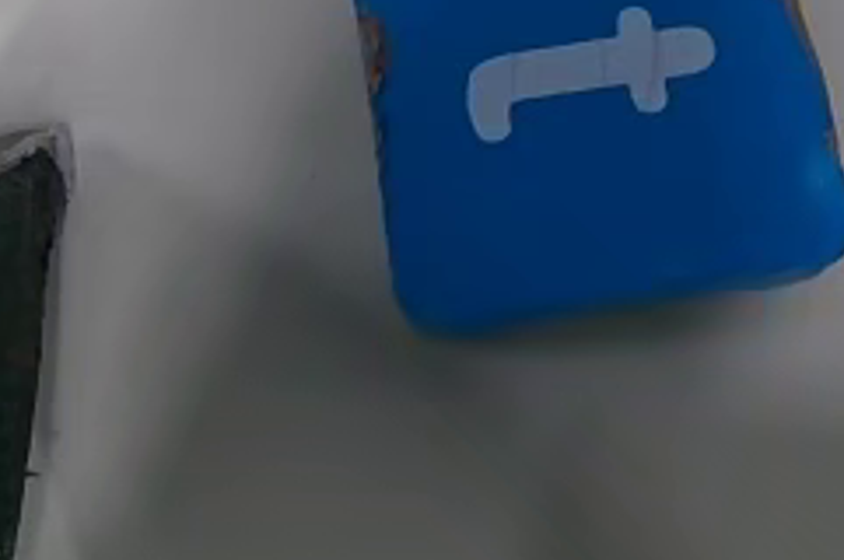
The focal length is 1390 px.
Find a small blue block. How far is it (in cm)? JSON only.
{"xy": [604, 106], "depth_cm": 9.3}
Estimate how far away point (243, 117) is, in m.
0.113
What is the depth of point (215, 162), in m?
0.111
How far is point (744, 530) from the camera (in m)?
0.099
